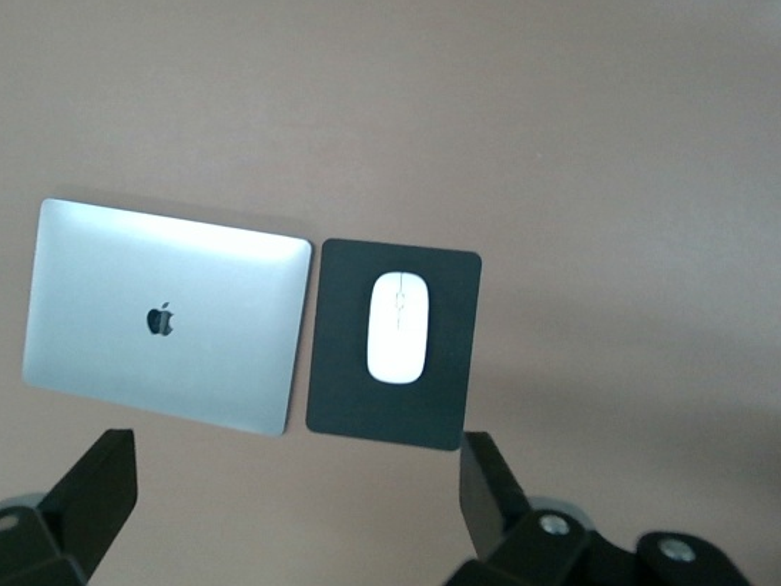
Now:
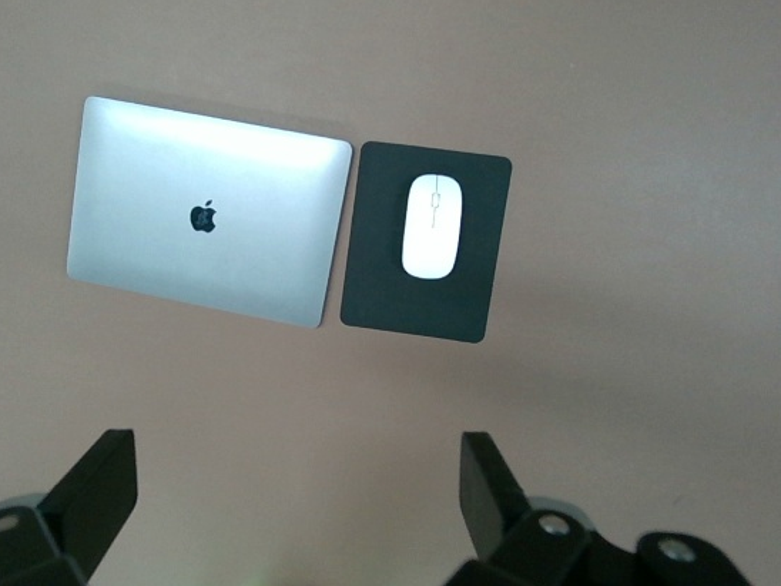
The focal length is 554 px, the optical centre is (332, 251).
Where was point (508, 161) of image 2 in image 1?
[477, 256]
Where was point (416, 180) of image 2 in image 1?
[380, 278]
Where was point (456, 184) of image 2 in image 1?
[422, 282]
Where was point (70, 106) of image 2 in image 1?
[28, 206]
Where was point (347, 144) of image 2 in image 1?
[306, 242]
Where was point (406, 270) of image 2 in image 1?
[373, 374]
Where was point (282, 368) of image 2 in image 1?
[246, 480]
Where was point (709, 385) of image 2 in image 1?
[717, 499]
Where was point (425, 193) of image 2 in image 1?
[389, 292]
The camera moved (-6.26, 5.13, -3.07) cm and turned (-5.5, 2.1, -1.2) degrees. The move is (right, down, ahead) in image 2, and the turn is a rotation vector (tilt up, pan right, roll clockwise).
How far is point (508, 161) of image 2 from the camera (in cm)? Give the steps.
In image 1: (477, 256)
Lens distortion: small
Without the rotation = (477, 256) rotated by (5.5, -2.1, 1.2) degrees = (456, 206)
Disparity in x = 456 − 508 = -52 px
Pixels from centre = 456 − 332 = 124 px
Depth = (focal length × move right − pixels from centre × move ahead) ÷ disparity = (554 × (-6.26) − 124 × (-3.07)) ÷ (-52) = (-3468.04 − (-380.68)) ÷ (-52) = -3087.36 ÷ (-52) = 59.4 cm
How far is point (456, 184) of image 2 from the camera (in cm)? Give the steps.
In image 1: (422, 282)
Lens distortion: small
Without the rotation = (422, 282) rotated by (5.5, -2.1, 1.2) degrees = (401, 230)
Disparity in x = 401 − 456 = -55 px
Pixels from centre = 401 − 332 = 69 px
Depth = (focal length × move right − pixels from centre × move ahead) ÷ disparity = (554 × (-6.26) − 69 × (-3.07)) ÷ (-55) = (-3468.04 − (-211.83)) ÷ (-55) = -3256.21 ÷ (-55) = 59.2 cm
